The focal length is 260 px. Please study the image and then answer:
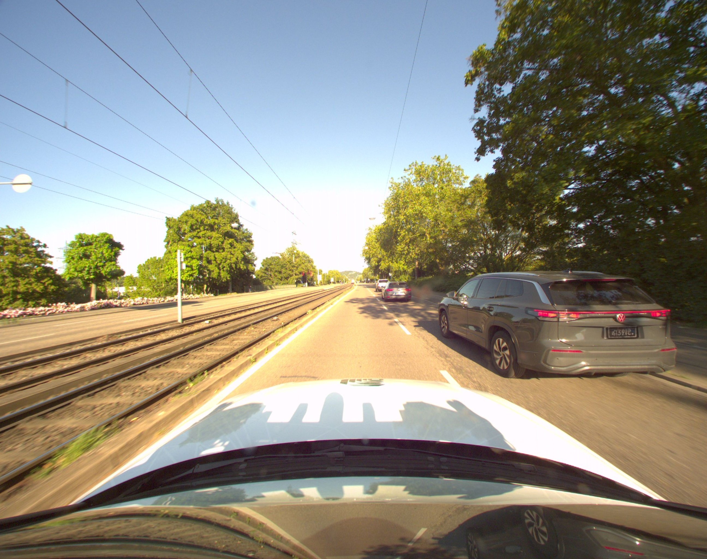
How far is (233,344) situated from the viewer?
796 cm

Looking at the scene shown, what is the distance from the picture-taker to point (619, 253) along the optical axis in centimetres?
862

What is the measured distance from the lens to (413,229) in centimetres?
3155

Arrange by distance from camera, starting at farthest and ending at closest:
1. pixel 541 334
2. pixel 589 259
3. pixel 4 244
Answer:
pixel 4 244
pixel 589 259
pixel 541 334

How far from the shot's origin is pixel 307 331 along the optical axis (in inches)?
314

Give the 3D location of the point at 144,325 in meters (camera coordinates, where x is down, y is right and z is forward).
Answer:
(2.15, -9.89, 12.25)

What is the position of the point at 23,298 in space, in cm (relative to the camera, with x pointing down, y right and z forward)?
(203, -3347, 2647)

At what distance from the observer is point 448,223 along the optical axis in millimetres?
26119

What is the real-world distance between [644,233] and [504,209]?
17.1 feet

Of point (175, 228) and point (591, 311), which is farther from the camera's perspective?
point (175, 228)

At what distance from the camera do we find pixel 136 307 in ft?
77.2

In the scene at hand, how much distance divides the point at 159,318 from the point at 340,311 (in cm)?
1029

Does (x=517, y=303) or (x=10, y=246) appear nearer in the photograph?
(x=517, y=303)

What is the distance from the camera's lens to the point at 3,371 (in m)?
5.62

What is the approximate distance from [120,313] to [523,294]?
84.7 ft

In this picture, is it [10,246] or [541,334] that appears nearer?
[541,334]

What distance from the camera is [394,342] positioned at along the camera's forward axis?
21.4 feet

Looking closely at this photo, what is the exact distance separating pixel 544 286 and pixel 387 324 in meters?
5.90

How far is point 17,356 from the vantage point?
22.1 ft

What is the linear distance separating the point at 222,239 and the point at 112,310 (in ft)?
72.7

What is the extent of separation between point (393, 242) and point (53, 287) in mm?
42543

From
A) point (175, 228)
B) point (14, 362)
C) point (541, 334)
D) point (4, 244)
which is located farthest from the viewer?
point (175, 228)

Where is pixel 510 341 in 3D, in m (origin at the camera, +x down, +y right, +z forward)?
(0.93, 2.26, 3.93)
